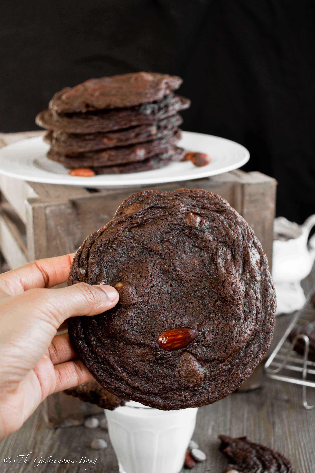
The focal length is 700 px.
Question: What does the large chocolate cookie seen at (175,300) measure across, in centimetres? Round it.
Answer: 12 centimetres

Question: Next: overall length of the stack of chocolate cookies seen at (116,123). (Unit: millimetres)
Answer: 113 millimetres

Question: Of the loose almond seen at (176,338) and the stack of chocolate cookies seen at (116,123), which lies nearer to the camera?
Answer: The loose almond

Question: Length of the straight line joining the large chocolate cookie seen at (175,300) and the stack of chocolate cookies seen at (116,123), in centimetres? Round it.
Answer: 18 centimetres

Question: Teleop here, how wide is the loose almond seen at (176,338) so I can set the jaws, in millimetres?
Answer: 12 millimetres

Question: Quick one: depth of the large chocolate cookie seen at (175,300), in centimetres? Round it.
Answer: 40 centimetres

